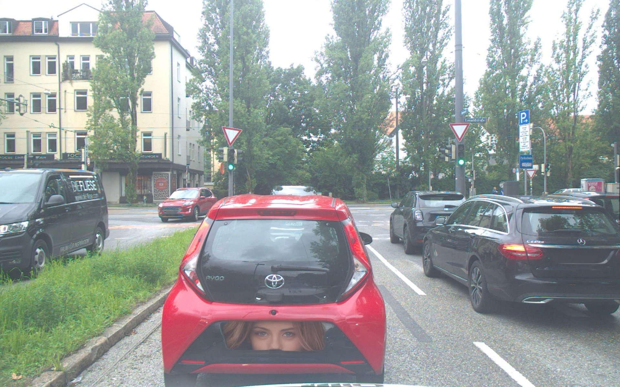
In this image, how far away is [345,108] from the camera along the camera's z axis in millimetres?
48848

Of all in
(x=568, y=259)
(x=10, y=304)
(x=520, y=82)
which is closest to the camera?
(x=10, y=304)

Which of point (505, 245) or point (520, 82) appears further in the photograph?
point (520, 82)

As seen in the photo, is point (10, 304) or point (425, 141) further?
point (425, 141)

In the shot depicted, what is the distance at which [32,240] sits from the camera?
30.3 feet

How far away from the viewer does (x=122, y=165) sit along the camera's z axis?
57.9 m

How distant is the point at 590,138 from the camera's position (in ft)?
200

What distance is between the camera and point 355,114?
52530 millimetres

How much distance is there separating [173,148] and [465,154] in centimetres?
3452

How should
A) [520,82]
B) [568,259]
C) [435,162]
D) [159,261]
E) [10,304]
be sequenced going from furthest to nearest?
[435,162]
[520,82]
[159,261]
[568,259]
[10,304]

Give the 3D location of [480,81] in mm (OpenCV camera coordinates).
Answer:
(18591, -11637, 58530)

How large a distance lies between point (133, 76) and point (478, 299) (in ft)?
168

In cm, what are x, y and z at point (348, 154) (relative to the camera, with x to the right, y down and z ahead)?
(342, -347, 5323)

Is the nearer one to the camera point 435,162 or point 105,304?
point 105,304

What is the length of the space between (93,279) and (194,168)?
69.4 meters

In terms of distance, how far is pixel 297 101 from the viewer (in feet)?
257

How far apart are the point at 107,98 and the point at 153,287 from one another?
1853 inches

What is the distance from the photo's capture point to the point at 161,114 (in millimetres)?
59019

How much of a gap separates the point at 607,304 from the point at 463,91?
179ft

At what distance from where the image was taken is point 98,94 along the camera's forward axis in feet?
191

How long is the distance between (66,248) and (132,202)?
148 feet

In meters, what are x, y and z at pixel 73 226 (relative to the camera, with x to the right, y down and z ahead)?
(-4.90, 0.69, 10.56)

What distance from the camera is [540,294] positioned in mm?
5777
